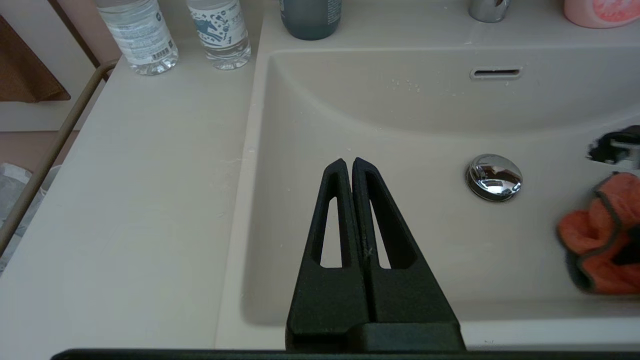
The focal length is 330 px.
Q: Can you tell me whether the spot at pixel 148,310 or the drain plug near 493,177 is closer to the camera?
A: spot at pixel 148,310
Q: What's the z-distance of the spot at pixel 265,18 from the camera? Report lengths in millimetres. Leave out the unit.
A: 436
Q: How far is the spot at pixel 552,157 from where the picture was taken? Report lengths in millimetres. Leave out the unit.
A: 444
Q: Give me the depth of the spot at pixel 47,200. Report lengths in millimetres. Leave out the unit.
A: 352
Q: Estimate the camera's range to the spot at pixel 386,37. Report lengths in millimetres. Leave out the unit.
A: 411
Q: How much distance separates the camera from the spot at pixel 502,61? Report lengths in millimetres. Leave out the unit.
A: 408
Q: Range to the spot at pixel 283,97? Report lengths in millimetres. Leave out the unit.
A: 404
